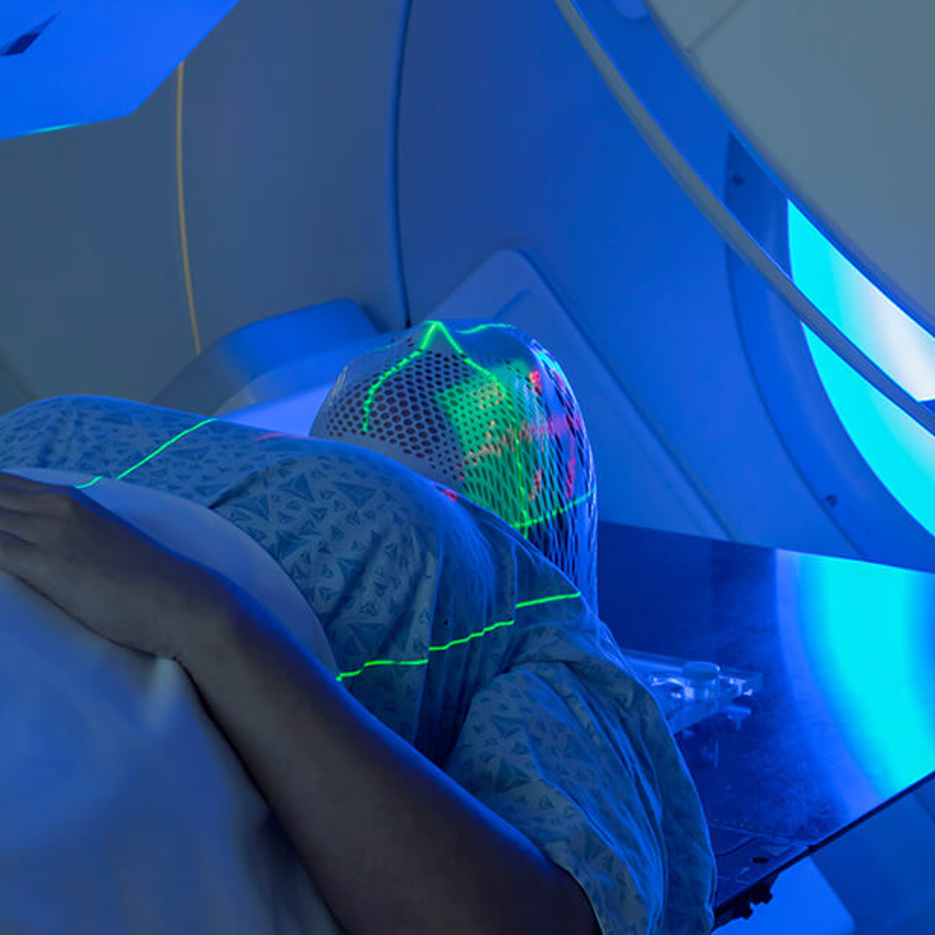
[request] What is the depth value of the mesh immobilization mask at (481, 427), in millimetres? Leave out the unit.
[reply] 1882
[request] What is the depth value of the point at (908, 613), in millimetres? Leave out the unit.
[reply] 2025
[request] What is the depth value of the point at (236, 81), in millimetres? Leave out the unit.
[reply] 2688
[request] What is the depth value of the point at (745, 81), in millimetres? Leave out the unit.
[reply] 1112
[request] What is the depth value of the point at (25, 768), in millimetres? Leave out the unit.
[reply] 1265
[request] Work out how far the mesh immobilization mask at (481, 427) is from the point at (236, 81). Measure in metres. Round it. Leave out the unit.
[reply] 0.94
